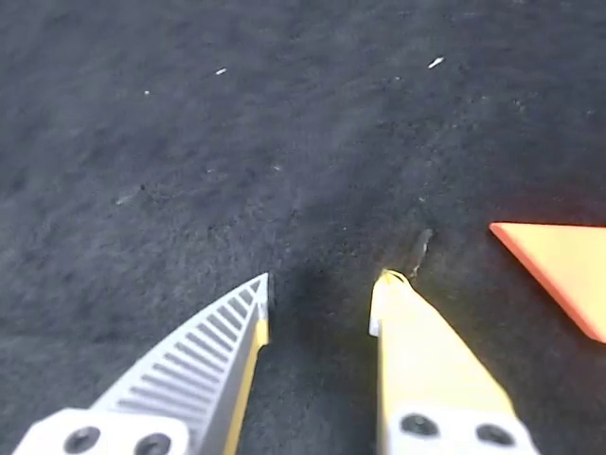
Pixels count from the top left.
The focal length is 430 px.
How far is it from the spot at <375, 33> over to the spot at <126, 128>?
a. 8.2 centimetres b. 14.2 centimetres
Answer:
a.
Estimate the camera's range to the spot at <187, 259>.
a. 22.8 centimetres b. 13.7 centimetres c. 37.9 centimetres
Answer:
b.
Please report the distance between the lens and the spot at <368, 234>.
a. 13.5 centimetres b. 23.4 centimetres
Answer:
a.
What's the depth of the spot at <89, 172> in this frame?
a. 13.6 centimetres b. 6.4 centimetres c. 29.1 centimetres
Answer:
a.
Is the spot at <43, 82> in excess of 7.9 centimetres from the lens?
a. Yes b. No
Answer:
a.
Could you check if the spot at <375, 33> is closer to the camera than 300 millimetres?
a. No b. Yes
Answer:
b.
